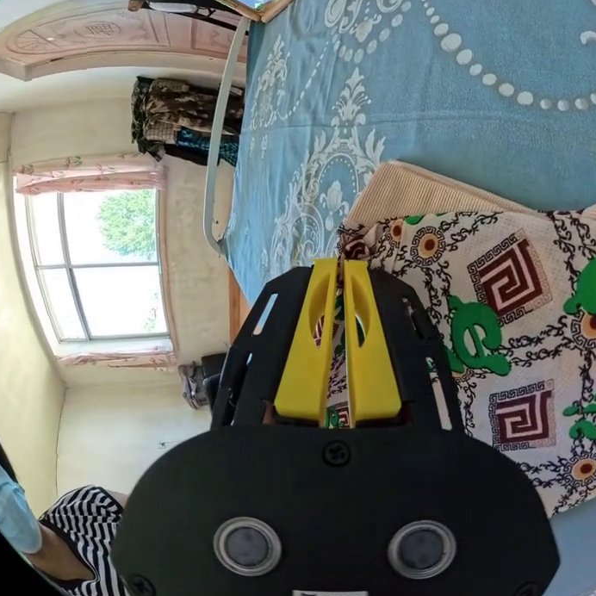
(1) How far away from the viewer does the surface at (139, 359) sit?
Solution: 352.8 centimeters
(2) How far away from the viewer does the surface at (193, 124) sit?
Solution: 163.2 centimeters
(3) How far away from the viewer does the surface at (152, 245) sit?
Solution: 307.1 centimeters
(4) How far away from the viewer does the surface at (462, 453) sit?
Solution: 4.2 centimeters
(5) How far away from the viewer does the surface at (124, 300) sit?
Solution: 337.4 centimeters
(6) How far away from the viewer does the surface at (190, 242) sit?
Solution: 309.0 centimeters
